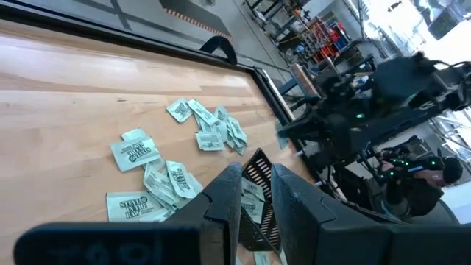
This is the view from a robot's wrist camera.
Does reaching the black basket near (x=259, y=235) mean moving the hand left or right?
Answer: right
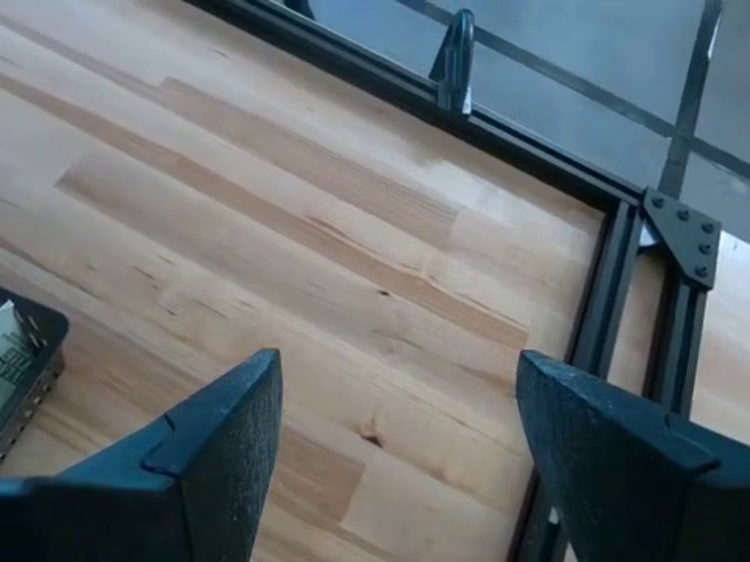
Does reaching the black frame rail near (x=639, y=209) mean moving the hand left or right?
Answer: right
